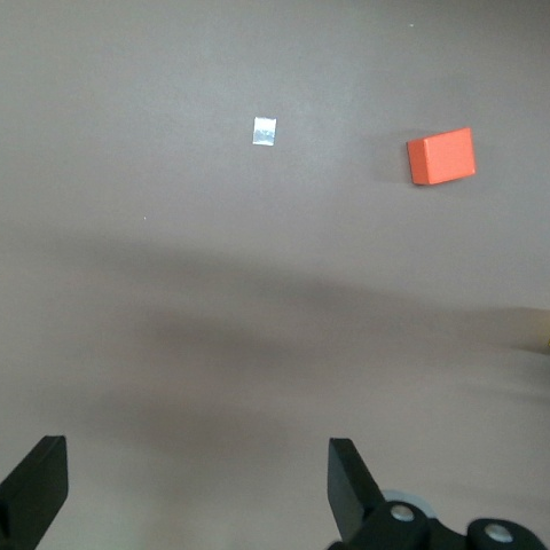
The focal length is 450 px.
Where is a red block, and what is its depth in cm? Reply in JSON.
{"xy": [441, 157], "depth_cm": 46.0}
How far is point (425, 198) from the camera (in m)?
0.519
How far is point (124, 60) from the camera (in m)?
0.491
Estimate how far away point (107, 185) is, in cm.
52.4
